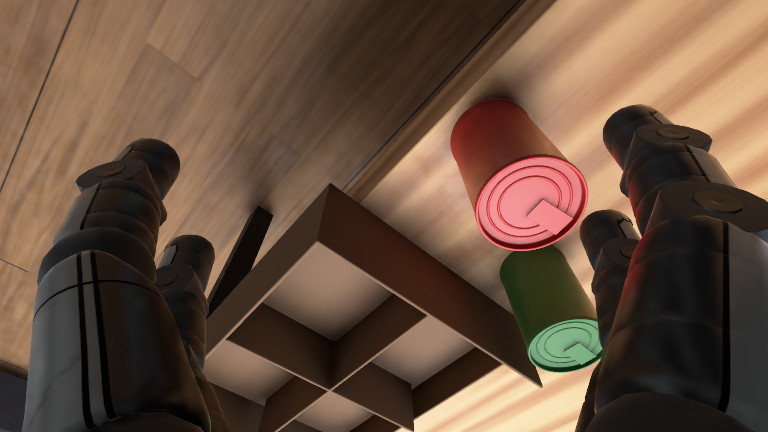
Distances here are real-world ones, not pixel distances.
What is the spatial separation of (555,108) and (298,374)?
0.311 metres

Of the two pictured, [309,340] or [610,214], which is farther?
[309,340]

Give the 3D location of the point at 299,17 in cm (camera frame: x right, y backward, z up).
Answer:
(-19.5, -92.9, 45.8)

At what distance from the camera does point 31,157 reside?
3.665ft

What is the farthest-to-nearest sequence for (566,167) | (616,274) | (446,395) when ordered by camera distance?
(446,395) > (566,167) > (616,274)

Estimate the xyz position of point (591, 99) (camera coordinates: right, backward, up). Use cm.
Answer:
(15.0, -29.1, 8.4)

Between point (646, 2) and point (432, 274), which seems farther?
point (432, 274)

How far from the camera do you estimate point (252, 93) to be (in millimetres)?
1024

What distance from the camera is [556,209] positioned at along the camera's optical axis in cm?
22.6

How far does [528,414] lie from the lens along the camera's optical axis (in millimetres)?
508

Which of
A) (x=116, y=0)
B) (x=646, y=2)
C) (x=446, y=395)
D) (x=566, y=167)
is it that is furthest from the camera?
(x=116, y=0)

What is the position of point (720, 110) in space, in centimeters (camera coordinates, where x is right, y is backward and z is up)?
(24.7, -29.6, 7.8)

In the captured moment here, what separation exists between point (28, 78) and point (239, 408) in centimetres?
105.8

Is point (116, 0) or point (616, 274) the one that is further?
point (116, 0)

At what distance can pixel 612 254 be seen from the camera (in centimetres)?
11.9

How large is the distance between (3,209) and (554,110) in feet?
5.128

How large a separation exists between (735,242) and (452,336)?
38.1cm

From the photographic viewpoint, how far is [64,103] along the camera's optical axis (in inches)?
40.77

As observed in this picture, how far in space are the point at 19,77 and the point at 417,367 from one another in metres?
1.206

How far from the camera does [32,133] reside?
1.079 meters

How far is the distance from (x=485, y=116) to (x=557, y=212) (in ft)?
0.272

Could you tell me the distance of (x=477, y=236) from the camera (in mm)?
357

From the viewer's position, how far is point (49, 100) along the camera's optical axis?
3.383ft
